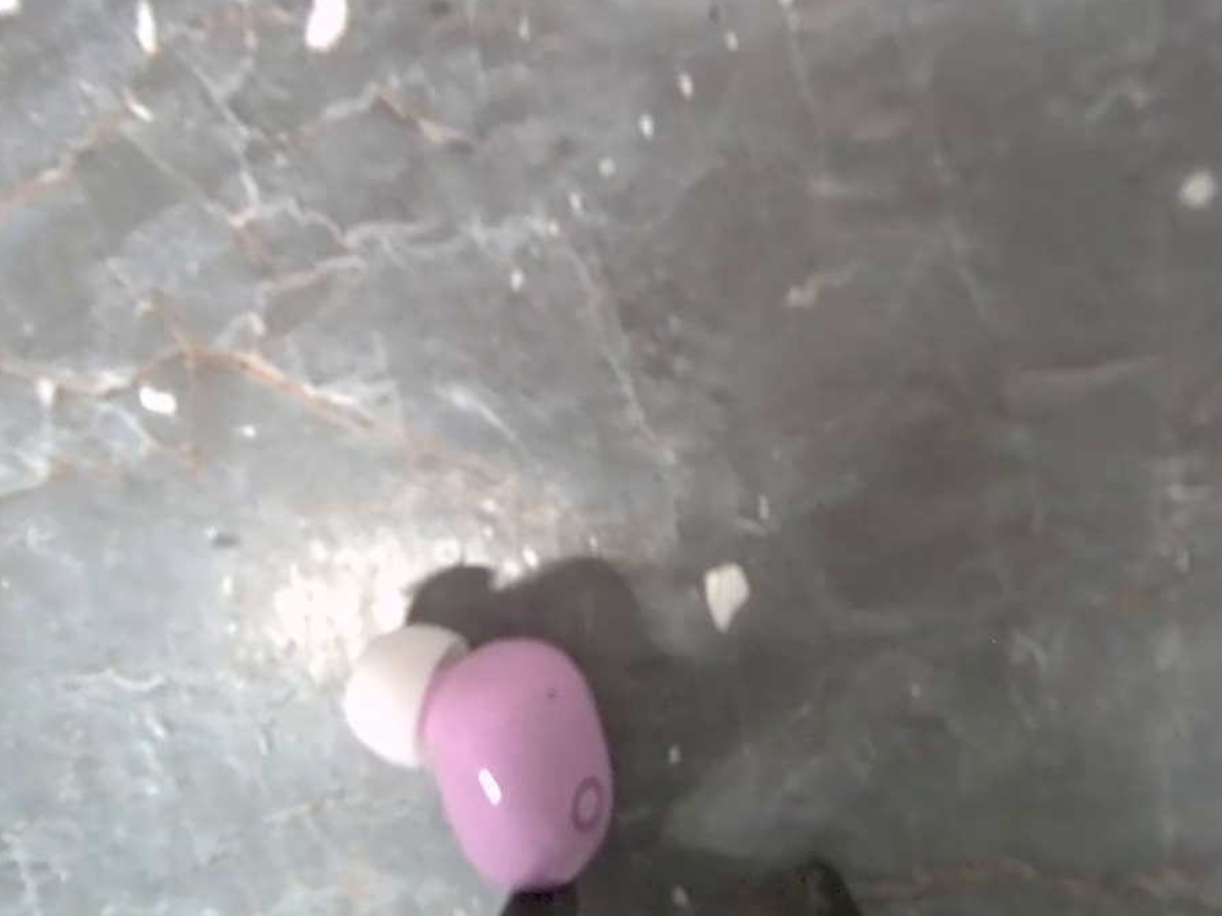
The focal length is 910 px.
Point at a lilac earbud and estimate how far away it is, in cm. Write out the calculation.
Pixel: (489, 714)
Opposite edges: (402, 629), (598, 847)
Span in the image = sqrt((598 - 402)**2 + (847 - 629)**2) = 293 px
True span ~ 2.8 cm
Depth = focal length * true span / span in the image = 910 * 2.8 / 293 = 8.7 cm
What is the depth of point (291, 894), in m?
0.105
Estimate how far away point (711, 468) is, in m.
0.086
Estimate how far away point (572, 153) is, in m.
0.081
